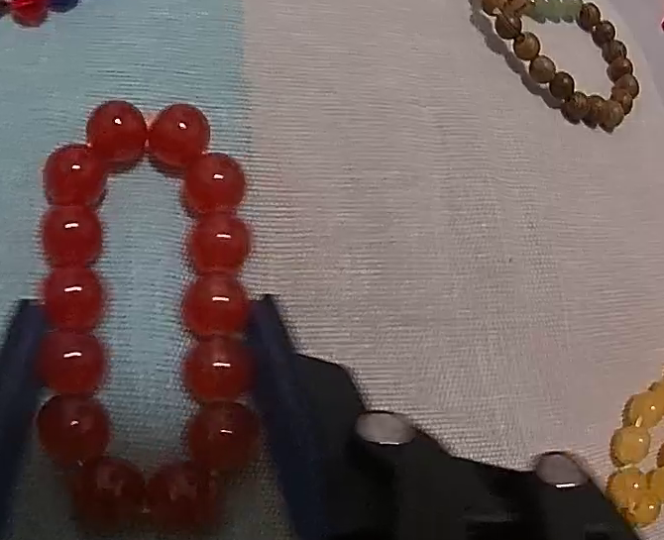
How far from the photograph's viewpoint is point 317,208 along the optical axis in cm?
13.3

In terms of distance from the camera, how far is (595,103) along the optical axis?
168 millimetres

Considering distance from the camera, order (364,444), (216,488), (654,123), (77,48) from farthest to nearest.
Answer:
1. (654,123)
2. (77,48)
3. (216,488)
4. (364,444)

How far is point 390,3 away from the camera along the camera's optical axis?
16.1 cm

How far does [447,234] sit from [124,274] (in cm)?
7.3

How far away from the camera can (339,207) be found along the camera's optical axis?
0.442 ft

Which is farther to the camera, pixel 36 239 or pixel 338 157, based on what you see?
pixel 338 157

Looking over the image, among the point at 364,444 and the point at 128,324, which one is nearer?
the point at 364,444

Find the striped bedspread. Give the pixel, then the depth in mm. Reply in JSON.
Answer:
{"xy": [397, 139], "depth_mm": 146}

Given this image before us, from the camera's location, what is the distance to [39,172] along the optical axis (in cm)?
11.5

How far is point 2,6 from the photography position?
12.3 centimetres

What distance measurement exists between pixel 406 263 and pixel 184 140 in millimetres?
56

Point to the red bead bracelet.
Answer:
(145, 307)

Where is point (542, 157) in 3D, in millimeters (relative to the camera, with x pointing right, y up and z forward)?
(59, 28, 159)

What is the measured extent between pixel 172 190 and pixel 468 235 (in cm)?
6.9

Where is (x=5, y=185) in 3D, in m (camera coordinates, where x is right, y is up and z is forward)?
(-0.067, 0.017, 0.112)

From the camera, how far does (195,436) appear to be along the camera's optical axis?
0.11 metres

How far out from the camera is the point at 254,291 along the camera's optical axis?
0.400 ft
